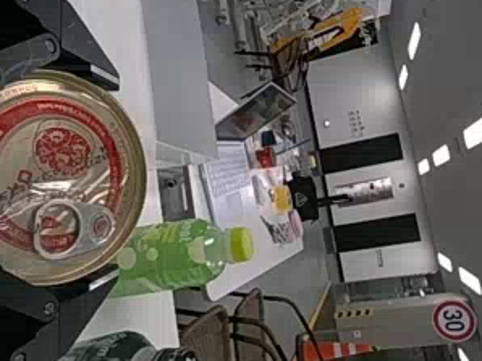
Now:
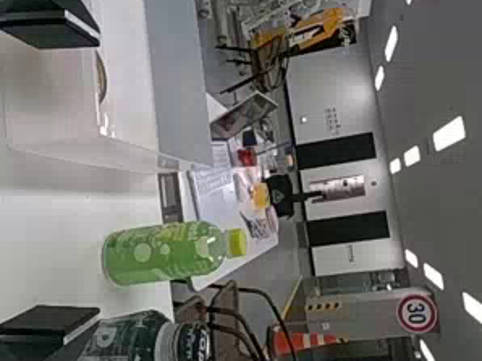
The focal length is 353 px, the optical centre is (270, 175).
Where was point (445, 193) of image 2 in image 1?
[479, 192]
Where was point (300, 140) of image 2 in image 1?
[323, 143]
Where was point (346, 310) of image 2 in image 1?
[379, 317]
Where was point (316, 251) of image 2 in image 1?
[344, 257]
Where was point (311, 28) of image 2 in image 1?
[330, 29]
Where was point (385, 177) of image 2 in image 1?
[413, 178]
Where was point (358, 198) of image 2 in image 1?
[385, 201]
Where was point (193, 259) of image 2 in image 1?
[185, 266]
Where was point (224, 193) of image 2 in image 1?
[241, 195]
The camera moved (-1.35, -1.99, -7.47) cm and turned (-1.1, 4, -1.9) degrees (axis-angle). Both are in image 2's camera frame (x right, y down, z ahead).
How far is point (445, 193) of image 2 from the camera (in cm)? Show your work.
Same point in image 1: (479, 192)
Lens distortion: small
Without the rotation = (479, 192) rotated by (1.1, -4, 1.9) degrees = (446, 191)
Parallax in y = 191 - 193 = -2 px, too small to triangulate
Depth by eye ~ 472.3 cm
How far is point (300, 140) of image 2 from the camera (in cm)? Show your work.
Same point in image 1: (323, 143)
Lens distortion: small
Without the rotation = (323, 143) rotated by (1.1, -4, 1.9) degrees = (299, 138)
Parallax in y = 138 - 140 = -2 px, too small to triangulate
Depth by eye ~ 729.6 cm
